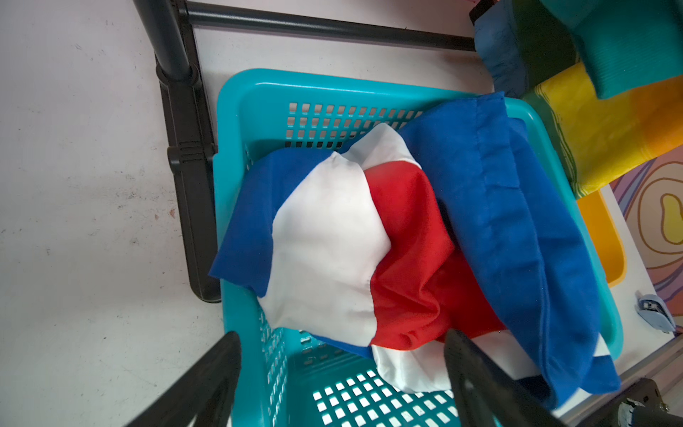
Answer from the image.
Along the approach direction, how far must the gripper still advance to reach the teal basket @ (251, 111)?
=> Approximately 12.9 cm.
